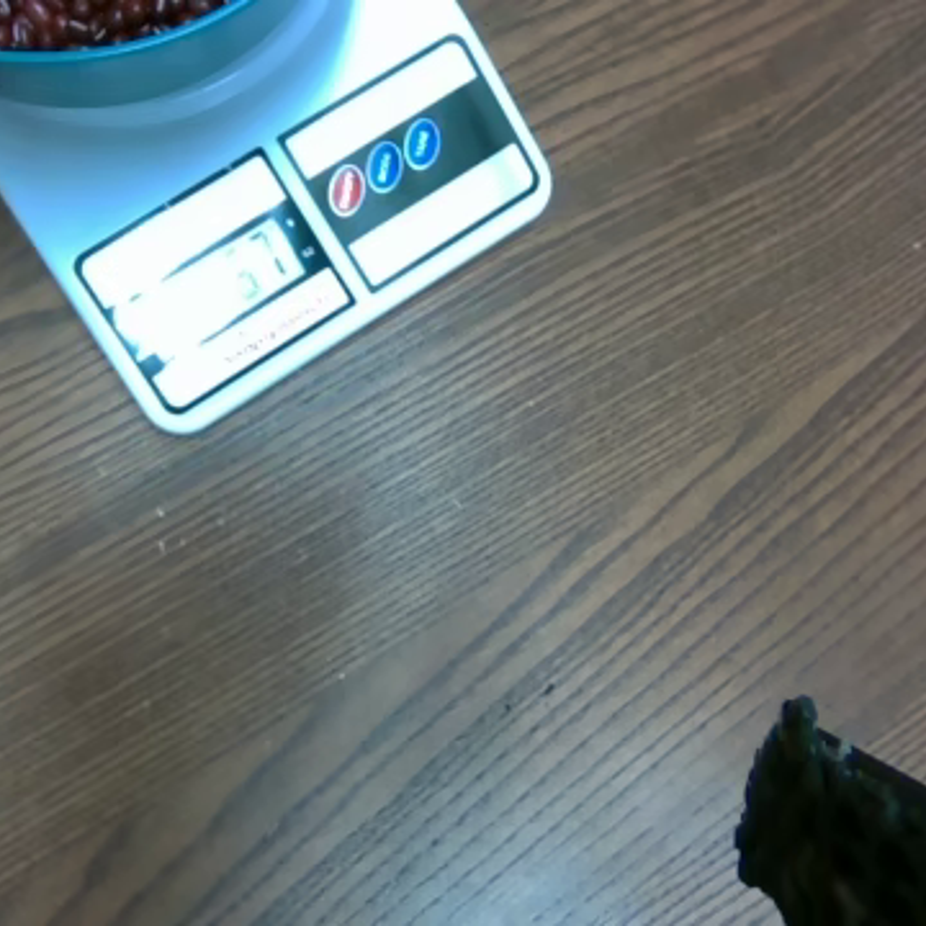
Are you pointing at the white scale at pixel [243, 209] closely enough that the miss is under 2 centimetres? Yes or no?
No.
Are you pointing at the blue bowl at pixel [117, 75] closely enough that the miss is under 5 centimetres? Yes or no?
No.
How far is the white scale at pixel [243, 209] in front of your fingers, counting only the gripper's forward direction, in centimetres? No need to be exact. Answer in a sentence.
Depth-wise, along the approach, the white scale at pixel [243, 209] lies in front of the fingers by 19 centimetres.
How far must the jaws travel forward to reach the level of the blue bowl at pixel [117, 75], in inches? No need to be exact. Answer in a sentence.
Measured along the approach axis, the fingertips are short of the blue bowl at pixel [117, 75] by 6 inches.
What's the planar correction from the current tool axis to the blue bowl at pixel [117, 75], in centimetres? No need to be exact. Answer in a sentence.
Aligning the claw with the blue bowl at pixel [117, 75] in the tool frame takes 6 centimetres left and 7 centimetres up.
